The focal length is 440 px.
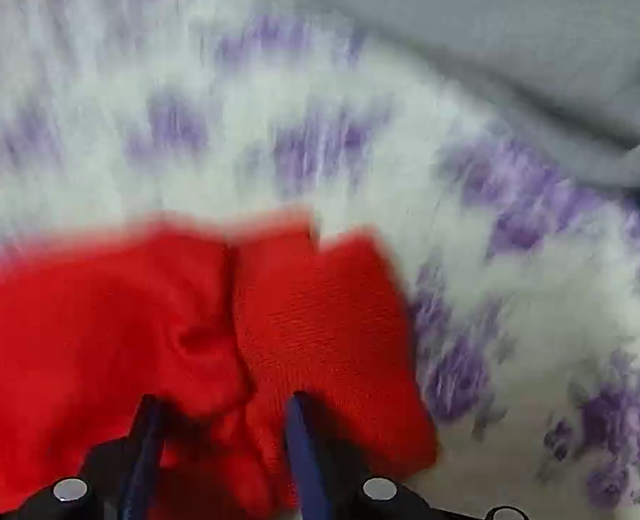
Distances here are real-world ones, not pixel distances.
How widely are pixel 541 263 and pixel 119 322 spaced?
13.8cm

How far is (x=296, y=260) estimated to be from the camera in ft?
0.43

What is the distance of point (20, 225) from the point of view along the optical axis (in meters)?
0.17

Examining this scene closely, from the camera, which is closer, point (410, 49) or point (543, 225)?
point (543, 225)

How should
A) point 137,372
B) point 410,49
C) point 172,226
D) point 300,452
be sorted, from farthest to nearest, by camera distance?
1. point 410,49
2. point 172,226
3. point 137,372
4. point 300,452

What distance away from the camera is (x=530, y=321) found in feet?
0.40

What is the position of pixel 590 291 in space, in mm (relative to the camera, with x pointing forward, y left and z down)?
(124, -89, 8)

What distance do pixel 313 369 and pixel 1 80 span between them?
0.981ft

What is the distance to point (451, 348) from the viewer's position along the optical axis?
12.2cm

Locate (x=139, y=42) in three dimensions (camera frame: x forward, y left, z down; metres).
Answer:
(0.226, 0.101, -0.133)

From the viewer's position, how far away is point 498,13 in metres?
0.16

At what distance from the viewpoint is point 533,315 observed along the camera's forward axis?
123 mm

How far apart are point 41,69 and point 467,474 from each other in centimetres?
31.7

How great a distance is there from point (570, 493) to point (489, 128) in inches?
5.09

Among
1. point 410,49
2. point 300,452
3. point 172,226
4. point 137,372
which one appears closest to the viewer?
point 300,452

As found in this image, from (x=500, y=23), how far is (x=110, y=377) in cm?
19.8

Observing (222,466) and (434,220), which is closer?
(222,466)

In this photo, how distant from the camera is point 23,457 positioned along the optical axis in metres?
0.11

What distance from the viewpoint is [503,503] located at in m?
0.10

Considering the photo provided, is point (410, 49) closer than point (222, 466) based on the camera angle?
No

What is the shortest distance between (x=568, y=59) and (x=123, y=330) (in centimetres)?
18.5

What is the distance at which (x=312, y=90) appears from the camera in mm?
183

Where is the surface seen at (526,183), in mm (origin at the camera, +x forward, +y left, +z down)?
(146, -76, -28)
